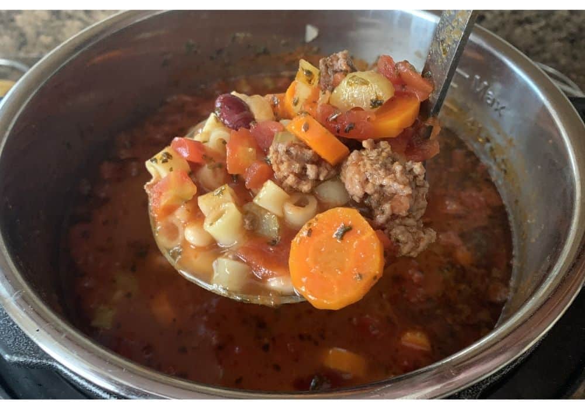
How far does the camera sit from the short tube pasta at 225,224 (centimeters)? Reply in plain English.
The short tube pasta at 225,224 sits 24 cm from the camera.

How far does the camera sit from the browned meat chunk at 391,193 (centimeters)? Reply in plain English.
The browned meat chunk at 391,193 sits 23 cm from the camera.

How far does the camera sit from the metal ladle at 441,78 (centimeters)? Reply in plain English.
The metal ladle at 441,78 sits 24 cm from the camera.

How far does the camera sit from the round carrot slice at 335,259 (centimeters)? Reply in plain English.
The round carrot slice at 335,259 sits 23 cm from the camera.

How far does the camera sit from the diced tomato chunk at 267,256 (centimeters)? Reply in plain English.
The diced tomato chunk at 267,256 sits 24 cm from the camera.

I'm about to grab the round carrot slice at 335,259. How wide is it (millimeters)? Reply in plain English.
The estimated width of the round carrot slice at 335,259 is 30 mm.

